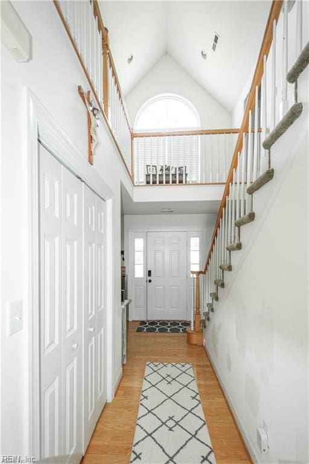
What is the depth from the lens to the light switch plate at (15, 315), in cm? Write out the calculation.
Opposite edges: (15, 300), (15, 333)
Real size across the view ≈ 11.7 cm
Size in pixels = 333 − 300 = 33 px
Focal length ≈ 240 px
Distance from the camera = focal length × real size ÷ size in pixels = 240 × 11.7 ÷ 33 = 85.1 cm
